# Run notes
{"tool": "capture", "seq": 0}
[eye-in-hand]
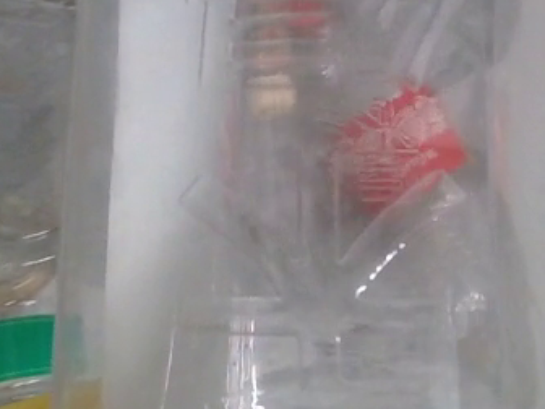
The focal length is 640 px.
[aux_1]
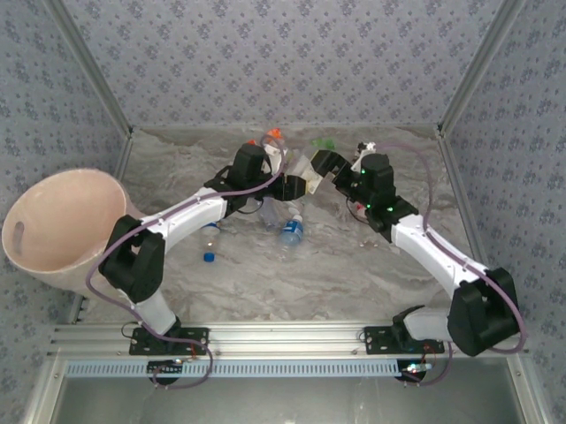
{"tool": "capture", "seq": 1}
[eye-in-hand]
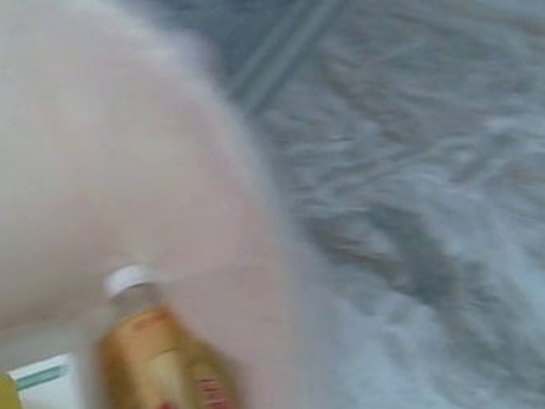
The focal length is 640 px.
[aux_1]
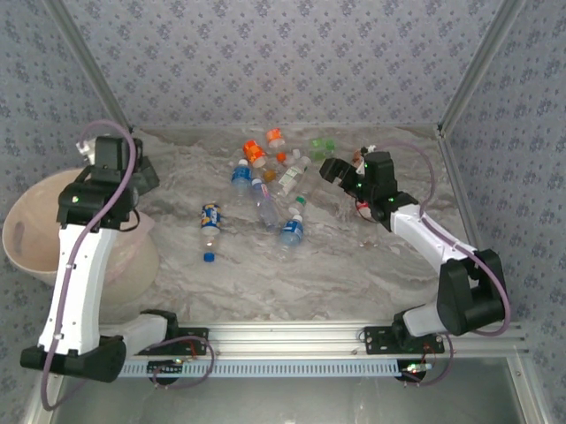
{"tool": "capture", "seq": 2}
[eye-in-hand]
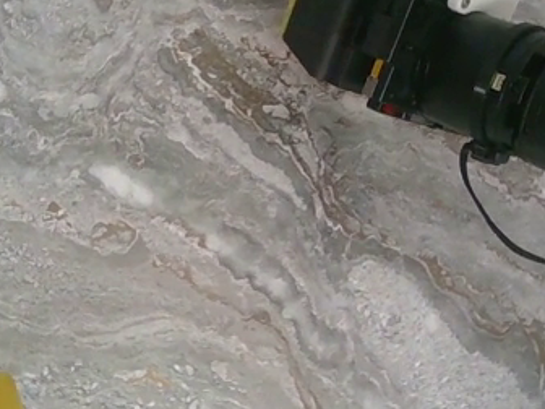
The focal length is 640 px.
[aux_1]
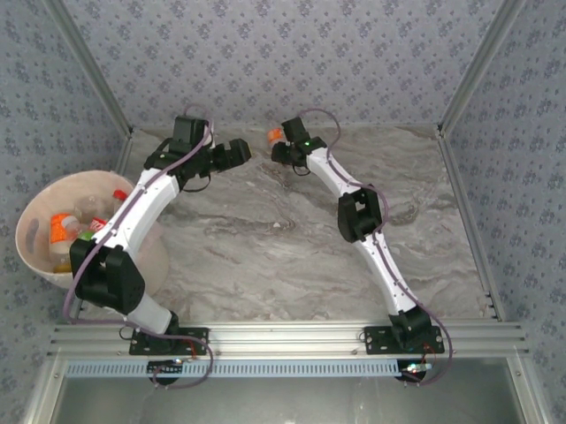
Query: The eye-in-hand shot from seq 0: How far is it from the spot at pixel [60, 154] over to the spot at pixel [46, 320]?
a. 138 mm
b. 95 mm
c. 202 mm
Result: b
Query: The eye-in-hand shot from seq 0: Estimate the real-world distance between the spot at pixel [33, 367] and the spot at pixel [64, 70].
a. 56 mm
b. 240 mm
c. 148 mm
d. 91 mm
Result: c
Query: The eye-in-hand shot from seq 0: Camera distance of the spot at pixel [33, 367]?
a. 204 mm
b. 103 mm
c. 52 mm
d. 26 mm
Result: a
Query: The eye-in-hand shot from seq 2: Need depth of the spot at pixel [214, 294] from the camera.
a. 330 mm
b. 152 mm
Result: a
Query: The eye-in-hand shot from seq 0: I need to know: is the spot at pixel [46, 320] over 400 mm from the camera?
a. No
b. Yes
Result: a
